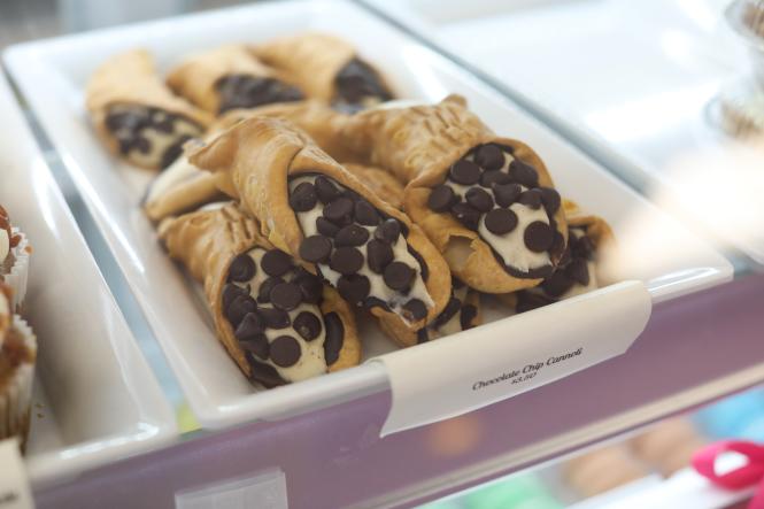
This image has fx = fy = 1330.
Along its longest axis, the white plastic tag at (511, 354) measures 8.5 cm.
